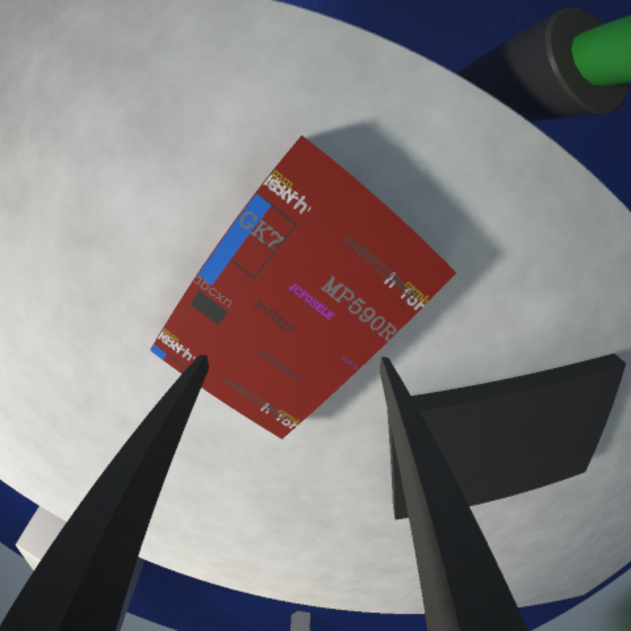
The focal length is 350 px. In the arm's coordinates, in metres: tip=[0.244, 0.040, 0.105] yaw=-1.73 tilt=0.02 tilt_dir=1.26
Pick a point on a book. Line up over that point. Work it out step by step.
Book: pixel (300, 292)
Spot straight below the gripper: (310, 269)
Gap right in the picture ≈ -0.007 m
Gap up in the picture ≈ -0.017 m
Picture right, in the arm's axes = (cos(yaw), sin(yaw)) = (cos(-1.73), sin(-1.73)) = (-0.159, -0.987)
Picture up, in the arm's axes = (-sin(yaw), cos(yaw)) = (0.987, -0.159)
Move = gap right · picture right + gap up · picture up = -0.007 · (-0.159, -0.987) + (-0.017) · (0.987, -0.159) = (-0.016, 0.010) m
New position = tip + move = (0.244, 0.040) + (-0.016, 0.010) = (0.228, 0.050) m
Distance to move = √((-0.016)² + 0.010²) = 0.019 m
Already lined up (within 0.02 m)? 0.019 < 0.02, so yes
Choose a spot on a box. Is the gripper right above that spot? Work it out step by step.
Box: pixel (518, 429)
Spot straight below the gripper: (310, 269)
Gap right in the picture ≈ 0.198 m
Gap up in the picture ≈ -0.149 m
Picture right, in the arm's axes = (cos(yaw), sin(yaw)) = (cos(-1.73), sin(-1.73)) = (-0.159, -0.987)
Picture up, in the arm's axes = (-sin(yaw), cos(yaw)) = (0.987, -0.159)
Move = gap right · picture right + gap up · picture up = 0.198 · (-0.159, -0.987) + (-0.149) · (0.987, -0.159) = (-0.179, -0.172) m
New position = tip + move = (0.244, 0.040) + (-0.179, -0.172) = (0.065, -0.132) m
Distance to move = √((-0.179)² + (-0.172)²) = 0.248 m
Lined up (within 0.02 m)? 0.248 ≥ 0.02, so no
